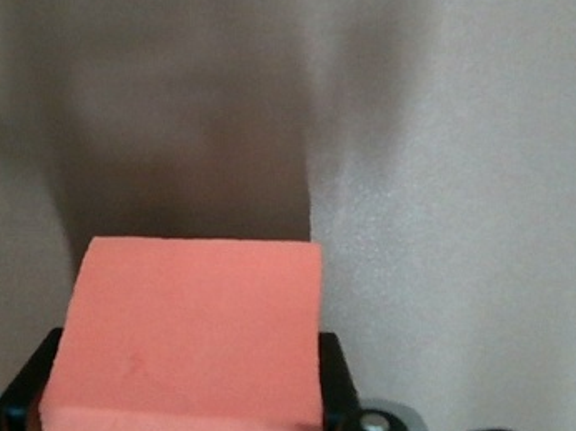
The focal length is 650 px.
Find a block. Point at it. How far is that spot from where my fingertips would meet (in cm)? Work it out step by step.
Where the fingertips would meet: pixel (192, 384), depth ≈ 16.4 cm
Block: pixel (182, 400), depth ≈ 12.3 cm
Forward = object depth − fingertip depth = 12.3 − 16.4 = -4.1 cm
Right of the fingertips ≈ 0.1 cm
Down from the fingertips ≈ -1.2 cm
Straight-line distance = √(forward² + right² + down²) = √((-4.1)² + 0.1² + (-1.2)²) = 4.3 cm
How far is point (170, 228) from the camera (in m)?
0.186
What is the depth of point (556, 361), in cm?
19.7
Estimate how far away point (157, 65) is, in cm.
16.7
